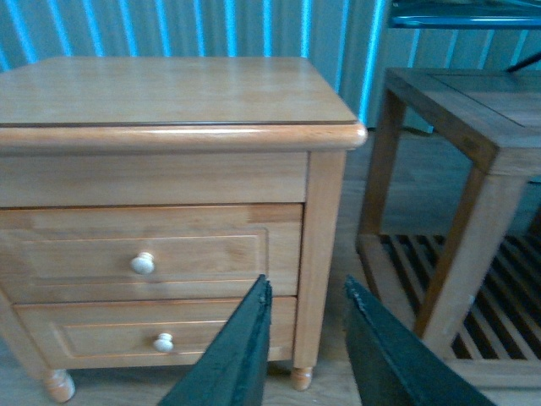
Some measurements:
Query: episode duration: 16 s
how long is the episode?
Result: 16 s
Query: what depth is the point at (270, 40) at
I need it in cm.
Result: 134.4
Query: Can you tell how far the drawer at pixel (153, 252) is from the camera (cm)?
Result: 39.5
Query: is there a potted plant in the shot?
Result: No, there's no potted plant in view.
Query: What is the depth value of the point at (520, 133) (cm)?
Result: 36.2
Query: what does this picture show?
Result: A robot gripper's dark fingers point toward a light wooden cabinet with drawers, with a grey-brown wooden table beside it and a blue ribbed wall behind.
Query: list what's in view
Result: A wooden cabinet with drawers and round white knobs, a darker wooden table with a slatted lower shelf, a blue ribbed wall and dark gripper fingers.
